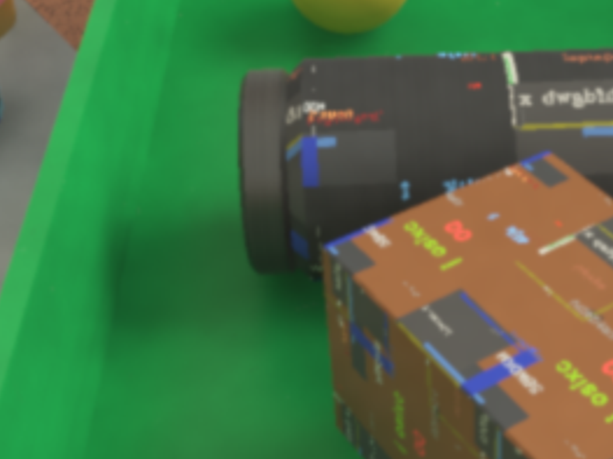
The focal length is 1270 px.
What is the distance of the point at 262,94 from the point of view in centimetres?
40.6

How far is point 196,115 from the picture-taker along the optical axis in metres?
0.53

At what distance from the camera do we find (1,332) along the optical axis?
327mm

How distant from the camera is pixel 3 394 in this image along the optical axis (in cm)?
31.3

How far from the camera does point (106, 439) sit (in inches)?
15.50

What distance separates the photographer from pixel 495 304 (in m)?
0.32

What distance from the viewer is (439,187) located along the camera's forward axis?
0.39 m
